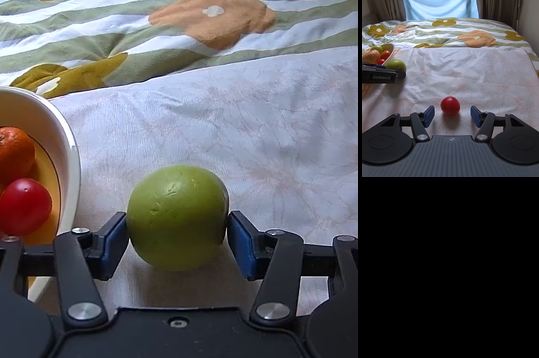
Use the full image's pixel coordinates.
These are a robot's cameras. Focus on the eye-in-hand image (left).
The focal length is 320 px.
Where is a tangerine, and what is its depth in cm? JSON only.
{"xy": [8, 149], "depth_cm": 17.7}
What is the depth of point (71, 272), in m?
0.079
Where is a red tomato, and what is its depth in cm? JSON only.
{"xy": [24, 207], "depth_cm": 15.7}
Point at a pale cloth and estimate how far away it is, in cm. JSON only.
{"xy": [314, 140], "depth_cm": 21.4}
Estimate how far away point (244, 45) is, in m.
0.632
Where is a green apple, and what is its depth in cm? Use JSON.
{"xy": [178, 217], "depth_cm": 12.6}
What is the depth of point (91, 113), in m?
0.237
